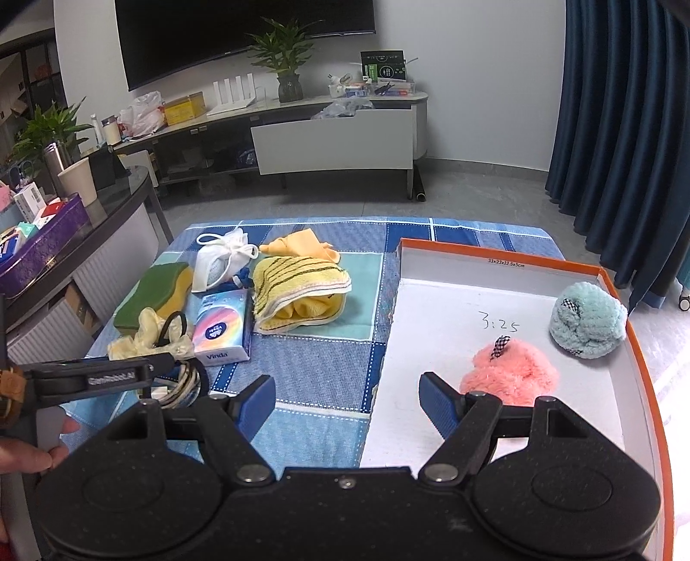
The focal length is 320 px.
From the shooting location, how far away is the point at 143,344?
0.779 ft

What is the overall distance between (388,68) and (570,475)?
146.8 centimetres

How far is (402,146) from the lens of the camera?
39.76 inches

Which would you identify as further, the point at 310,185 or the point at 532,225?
the point at 310,185

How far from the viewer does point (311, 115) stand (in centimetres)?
106.0

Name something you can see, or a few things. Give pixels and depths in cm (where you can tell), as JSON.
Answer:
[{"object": "TV cabinet", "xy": [337, 134], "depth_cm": 100.8}, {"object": "purple basket", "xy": [39, 242]}, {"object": "pink plush", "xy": [509, 371], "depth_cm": 18.7}, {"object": "orange-rimmed white box", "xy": [607, 385], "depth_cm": 20.8}, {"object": "teal plush", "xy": [587, 319], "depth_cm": 20.8}]

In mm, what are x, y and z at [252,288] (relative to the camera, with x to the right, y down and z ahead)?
(-101, -16, 329)

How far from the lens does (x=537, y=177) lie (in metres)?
1.370

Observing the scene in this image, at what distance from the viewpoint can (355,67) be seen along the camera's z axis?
1151 mm

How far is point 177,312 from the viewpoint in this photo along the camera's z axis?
26.1cm

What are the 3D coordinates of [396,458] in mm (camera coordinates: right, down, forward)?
(32, 103, 195)

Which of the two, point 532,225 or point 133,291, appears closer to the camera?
point 133,291

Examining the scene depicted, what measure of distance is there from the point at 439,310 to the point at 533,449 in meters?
0.237

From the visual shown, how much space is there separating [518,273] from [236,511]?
0.310 metres

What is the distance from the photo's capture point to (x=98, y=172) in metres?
0.561

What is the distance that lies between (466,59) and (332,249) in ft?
4.366

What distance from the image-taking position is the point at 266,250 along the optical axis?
36.3cm

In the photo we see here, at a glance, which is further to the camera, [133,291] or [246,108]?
[246,108]
